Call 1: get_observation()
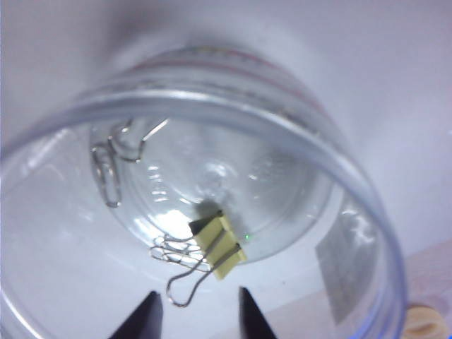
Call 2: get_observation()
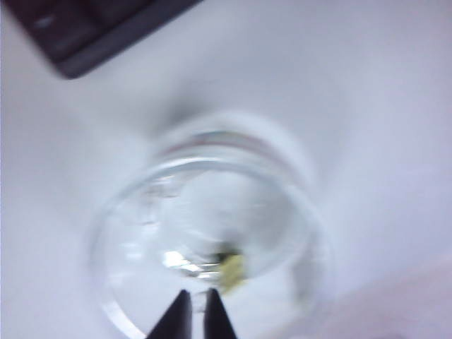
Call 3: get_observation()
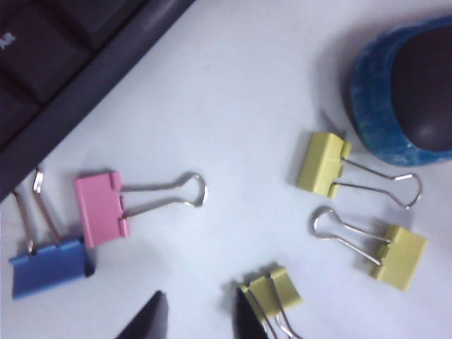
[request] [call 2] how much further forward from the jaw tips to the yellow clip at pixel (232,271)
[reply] 0.079 metres
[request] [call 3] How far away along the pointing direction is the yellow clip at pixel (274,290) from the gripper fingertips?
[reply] 0.027 metres
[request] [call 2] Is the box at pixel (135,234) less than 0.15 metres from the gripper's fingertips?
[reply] Yep
